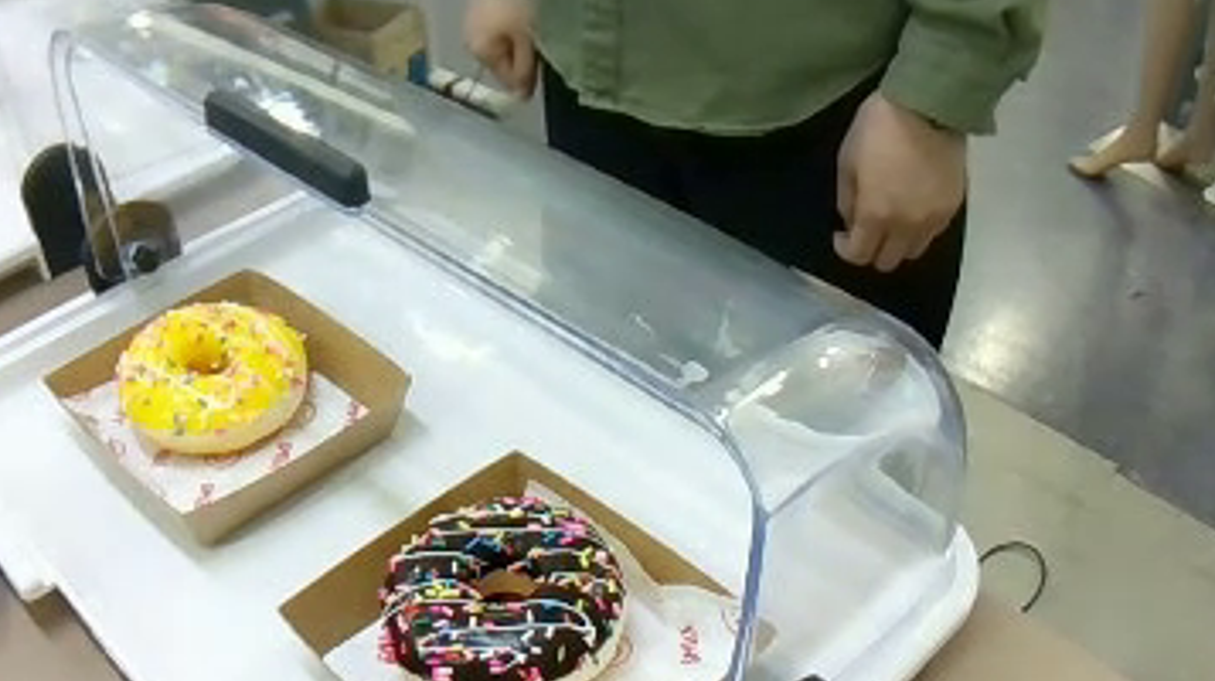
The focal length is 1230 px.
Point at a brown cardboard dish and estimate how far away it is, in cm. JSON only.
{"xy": [338, 359], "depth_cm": 60.4}
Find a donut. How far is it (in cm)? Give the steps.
Pixel: (505, 597)
Edges: (382, 604), (624, 604)
Size in pixels = 624 − 382 = 242 px
Physical size ≈ 9.1 cm
Depth = focal length × physical size / size in pixels = 1230 × 9.1 / 242 = 46.3 cm
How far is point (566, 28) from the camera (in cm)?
84.1
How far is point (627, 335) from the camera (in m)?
0.354
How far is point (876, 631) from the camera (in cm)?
44.5
